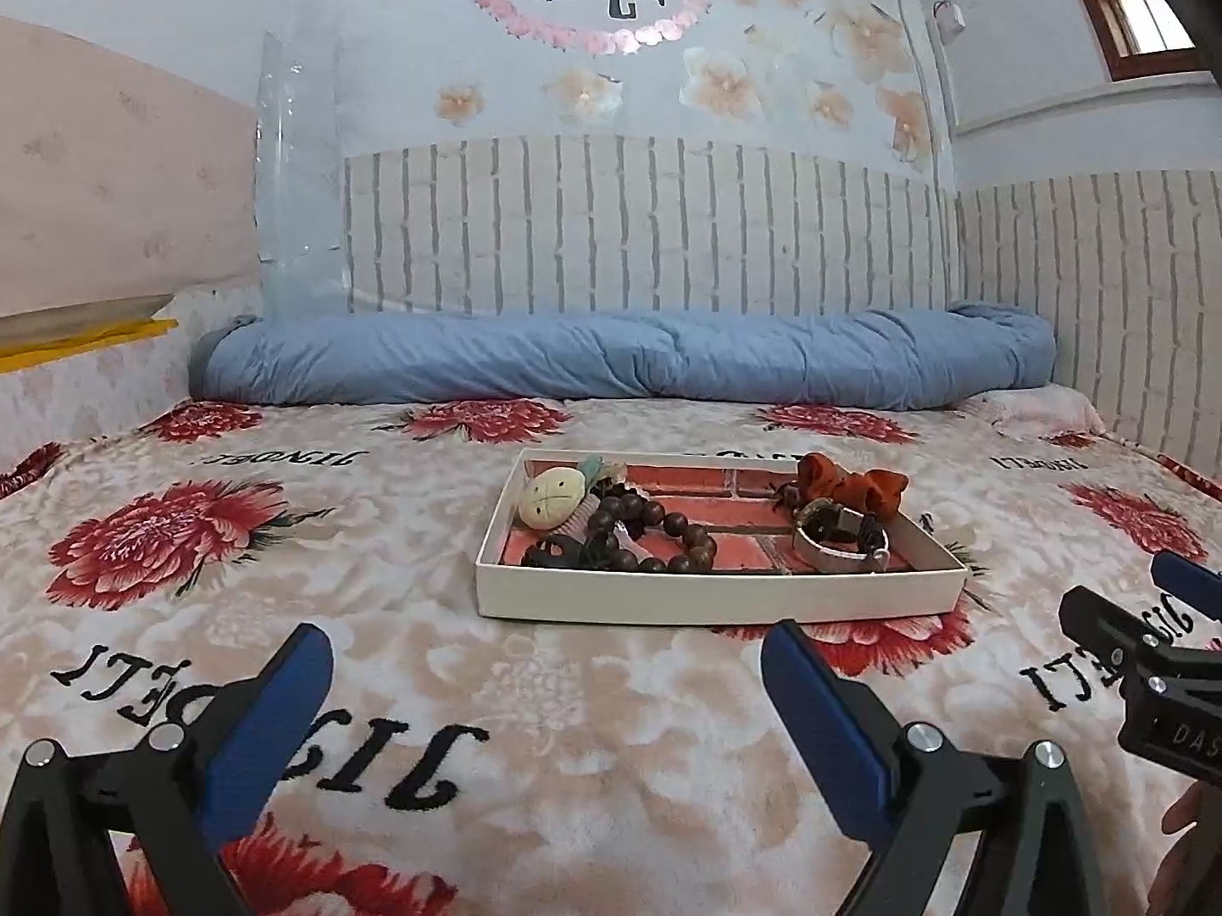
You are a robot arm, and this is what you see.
In a horizontally flipped copy of this photo, is the pale round charm to the left or right of the orange scrunchie? right
If the orange scrunchie were moved halfway toward the pale round charm, would it then be left of the pale round charm in the camera's view? no
